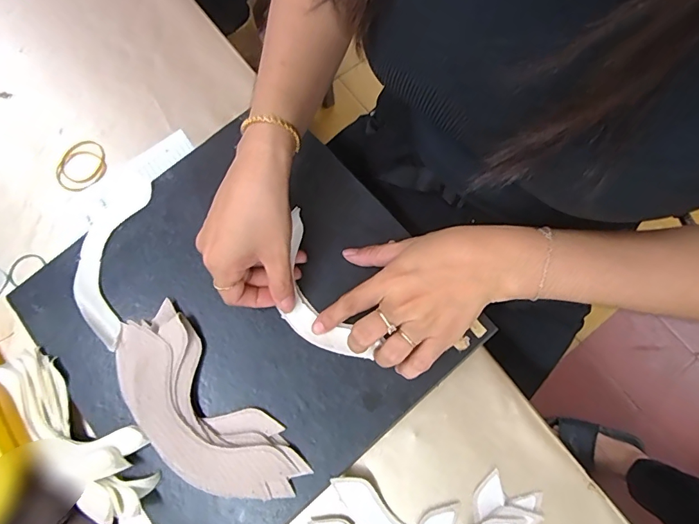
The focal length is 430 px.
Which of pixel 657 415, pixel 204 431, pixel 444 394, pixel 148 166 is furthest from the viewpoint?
pixel 657 415

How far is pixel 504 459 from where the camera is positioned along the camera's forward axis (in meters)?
0.36

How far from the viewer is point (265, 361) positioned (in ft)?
1.19

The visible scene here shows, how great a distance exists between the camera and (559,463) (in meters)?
0.35

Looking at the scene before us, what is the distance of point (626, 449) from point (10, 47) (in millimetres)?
1255

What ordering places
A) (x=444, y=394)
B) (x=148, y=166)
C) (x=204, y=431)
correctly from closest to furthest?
(x=204, y=431), (x=444, y=394), (x=148, y=166)

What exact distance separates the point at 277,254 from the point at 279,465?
0.16 m

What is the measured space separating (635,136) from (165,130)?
41.6cm

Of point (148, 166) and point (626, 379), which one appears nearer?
point (148, 166)

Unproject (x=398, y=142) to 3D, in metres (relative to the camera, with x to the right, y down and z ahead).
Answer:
(0.050, -0.122, 0.445)

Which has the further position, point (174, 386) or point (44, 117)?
point (44, 117)

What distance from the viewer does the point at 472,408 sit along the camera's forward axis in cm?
36.8

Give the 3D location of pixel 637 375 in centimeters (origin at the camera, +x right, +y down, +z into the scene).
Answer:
(69.9, 27.6, 105.1)

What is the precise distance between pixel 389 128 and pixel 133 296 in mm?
305

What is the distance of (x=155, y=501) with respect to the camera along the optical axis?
0.33m

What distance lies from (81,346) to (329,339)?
21.1 centimetres

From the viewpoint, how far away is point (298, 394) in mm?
353

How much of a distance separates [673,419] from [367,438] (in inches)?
40.89

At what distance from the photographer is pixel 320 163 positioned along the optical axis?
1.326 ft

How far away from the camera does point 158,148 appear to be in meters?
0.44

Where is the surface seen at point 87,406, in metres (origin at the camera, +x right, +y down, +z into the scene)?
(-0.215, 0.118, 0.356)

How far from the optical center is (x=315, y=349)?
0.36 m

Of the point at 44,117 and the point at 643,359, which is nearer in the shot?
the point at 44,117
